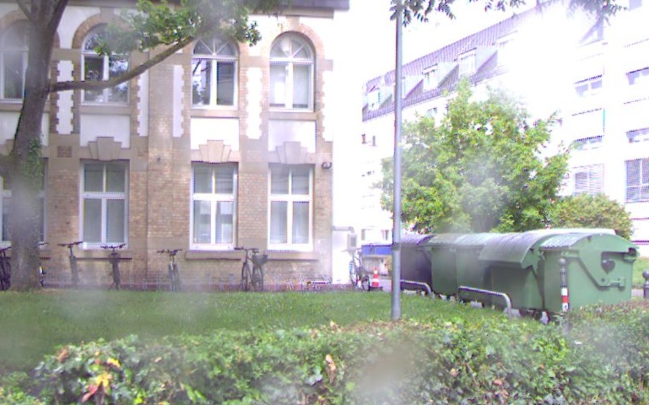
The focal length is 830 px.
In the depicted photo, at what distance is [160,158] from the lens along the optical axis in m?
21.5

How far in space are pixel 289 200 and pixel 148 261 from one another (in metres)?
4.34

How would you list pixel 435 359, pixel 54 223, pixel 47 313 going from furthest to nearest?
pixel 54 223 → pixel 47 313 → pixel 435 359

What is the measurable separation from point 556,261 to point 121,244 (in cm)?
1279

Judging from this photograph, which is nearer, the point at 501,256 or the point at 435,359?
the point at 435,359

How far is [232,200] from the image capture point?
879 inches

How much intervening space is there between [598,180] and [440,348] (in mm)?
47650

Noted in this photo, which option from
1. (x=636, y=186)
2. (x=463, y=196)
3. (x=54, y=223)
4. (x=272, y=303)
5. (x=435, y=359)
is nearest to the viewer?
(x=435, y=359)

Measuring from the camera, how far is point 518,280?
46.7ft

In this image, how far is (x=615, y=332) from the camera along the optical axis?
6.10 meters

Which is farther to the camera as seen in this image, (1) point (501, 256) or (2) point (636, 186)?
(2) point (636, 186)

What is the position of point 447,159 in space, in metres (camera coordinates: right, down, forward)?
(5.38, -1.82, 38.45)

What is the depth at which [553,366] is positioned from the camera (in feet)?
18.5

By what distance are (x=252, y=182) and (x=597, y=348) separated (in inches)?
656

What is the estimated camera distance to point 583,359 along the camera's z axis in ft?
19.4

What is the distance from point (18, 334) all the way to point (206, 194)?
13.5 meters

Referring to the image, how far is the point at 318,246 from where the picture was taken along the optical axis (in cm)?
2266

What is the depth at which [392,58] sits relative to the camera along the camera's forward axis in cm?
1104

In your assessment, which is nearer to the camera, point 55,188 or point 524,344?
point 524,344

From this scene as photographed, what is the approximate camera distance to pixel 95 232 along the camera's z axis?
70.1 ft

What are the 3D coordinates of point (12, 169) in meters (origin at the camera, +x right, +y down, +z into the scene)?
(-5.95, -0.62, 15.20)

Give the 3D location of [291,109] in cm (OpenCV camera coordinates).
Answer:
(-95, -242, 2263)

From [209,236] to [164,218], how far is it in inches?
54.4
